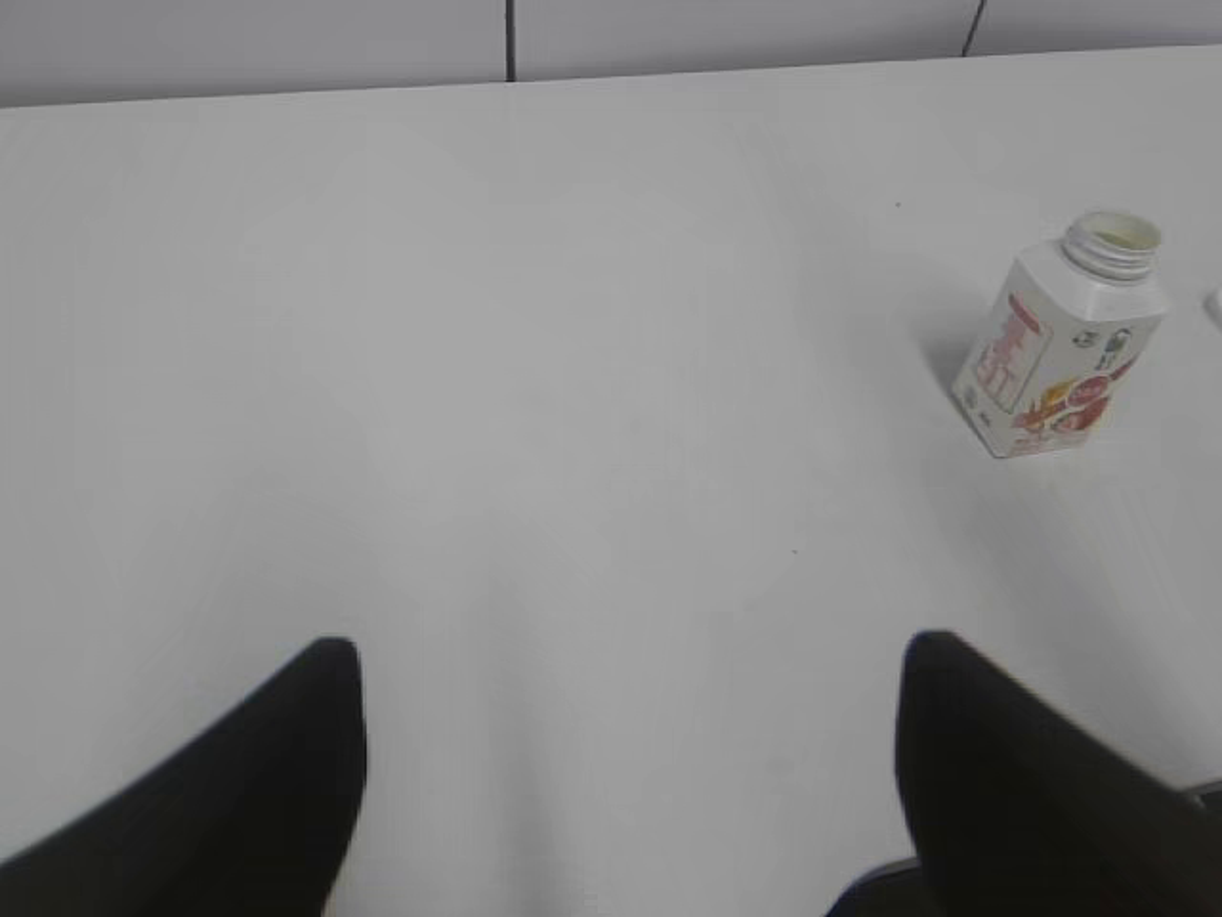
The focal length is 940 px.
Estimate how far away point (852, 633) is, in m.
0.396
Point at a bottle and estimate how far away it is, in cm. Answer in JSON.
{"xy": [1054, 339], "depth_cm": 42.2}
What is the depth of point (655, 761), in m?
0.354
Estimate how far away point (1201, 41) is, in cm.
81.3
